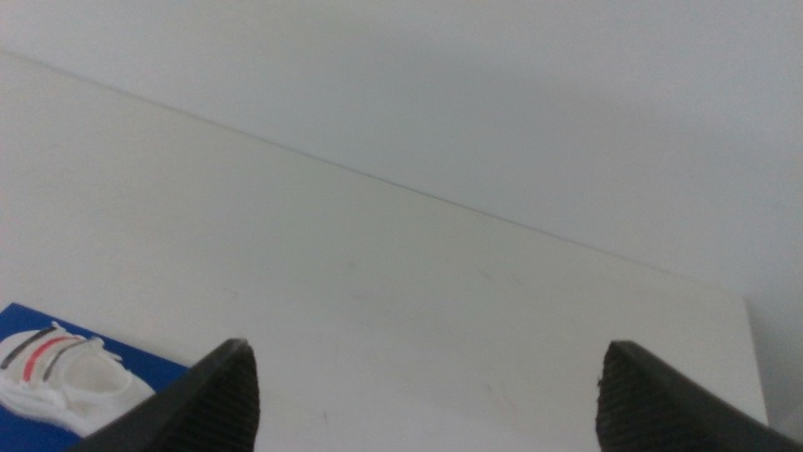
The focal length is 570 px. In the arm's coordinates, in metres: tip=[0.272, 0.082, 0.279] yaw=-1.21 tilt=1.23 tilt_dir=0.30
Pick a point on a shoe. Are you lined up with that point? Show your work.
Shoe: at (63, 376)
Where the gripper would land if it went straight down: below the image
Offset right in the image ~ -0.183 m
Offset up in the image ~ 0.140 m
Image right, in the arm's axes = (cos(yaw), sin(yaw)) = (cos(-1.21), sin(-1.21)) = (0.353, -0.936)
Image up, in the arm's axes = (-sin(yaw), cos(yaw)) = (0.936, 0.353)
Move = offset right * image right + offset up * image up = -0.183 * (0.353, -0.936) + 0.140 * (0.936, 0.353) = (0.066, 0.221) m
Goal = tip + move = (0.272, 0.082) + (0.066, 0.221) = (0.338, 0.303) m
Length of the move = sqrt(0.066**2 + 0.221**2) = 0.231 m
Lined up (within 0.02 m)? 0.231 >= 0.02, so no
